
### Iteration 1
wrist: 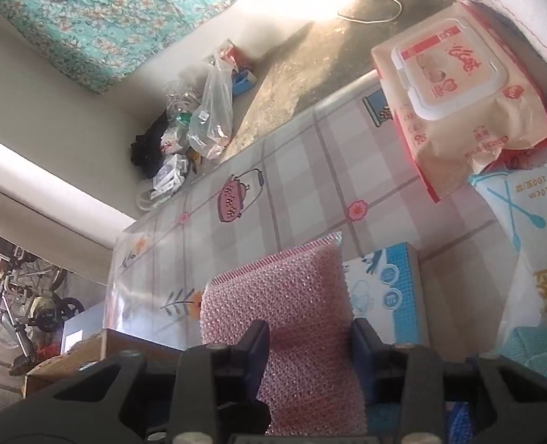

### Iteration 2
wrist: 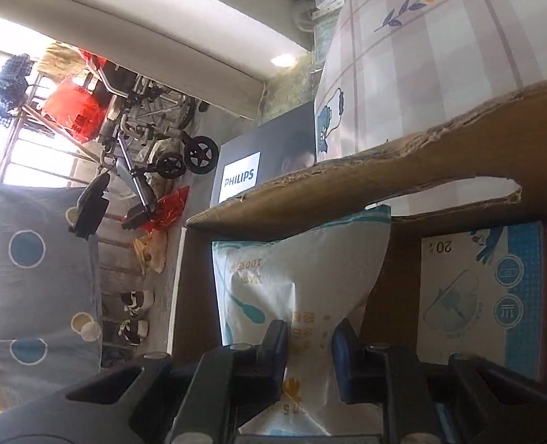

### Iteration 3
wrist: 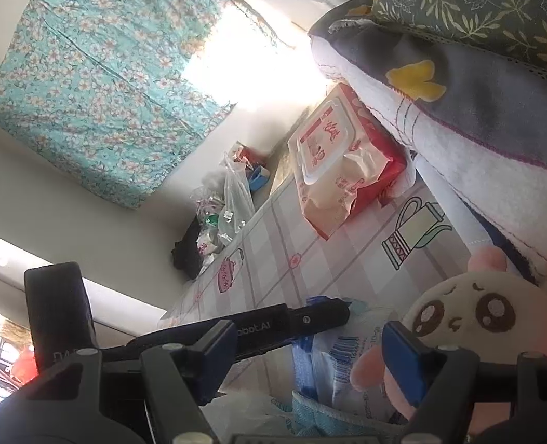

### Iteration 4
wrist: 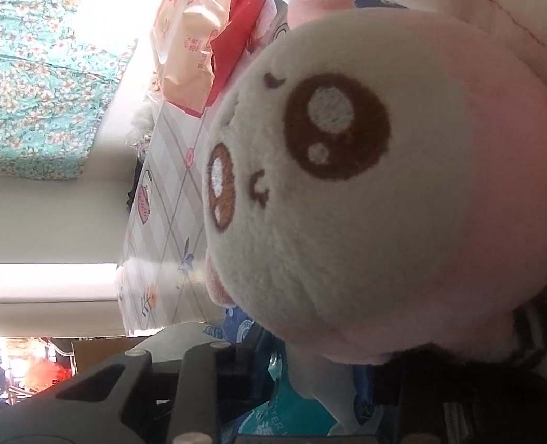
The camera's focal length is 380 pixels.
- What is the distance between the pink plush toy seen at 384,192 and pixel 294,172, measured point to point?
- about 0.6 in
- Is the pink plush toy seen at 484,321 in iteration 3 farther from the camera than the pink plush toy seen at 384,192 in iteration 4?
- yes
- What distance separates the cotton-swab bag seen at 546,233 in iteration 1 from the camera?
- about 7.1 in
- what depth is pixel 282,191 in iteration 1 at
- about 16.8 in
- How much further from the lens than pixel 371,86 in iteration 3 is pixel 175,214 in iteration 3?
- about 73.3 in
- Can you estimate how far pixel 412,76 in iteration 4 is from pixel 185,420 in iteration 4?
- about 2.7 in
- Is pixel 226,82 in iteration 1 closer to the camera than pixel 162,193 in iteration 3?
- yes
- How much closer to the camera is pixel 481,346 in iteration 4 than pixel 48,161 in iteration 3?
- 71.6 in
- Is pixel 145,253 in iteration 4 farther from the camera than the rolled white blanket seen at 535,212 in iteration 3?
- yes
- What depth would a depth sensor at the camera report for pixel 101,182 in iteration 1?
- about 63.5 in
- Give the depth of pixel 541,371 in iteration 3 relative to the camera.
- about 2.7 in
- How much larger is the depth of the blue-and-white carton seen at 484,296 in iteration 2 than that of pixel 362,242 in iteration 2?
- about 1.9 in
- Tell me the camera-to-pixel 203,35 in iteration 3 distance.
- about 62.9 in
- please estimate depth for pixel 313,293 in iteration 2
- about 4.8 in
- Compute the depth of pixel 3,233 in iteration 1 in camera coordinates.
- about 55.5 in
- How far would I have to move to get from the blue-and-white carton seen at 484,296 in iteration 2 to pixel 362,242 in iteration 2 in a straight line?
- about 3.7 in
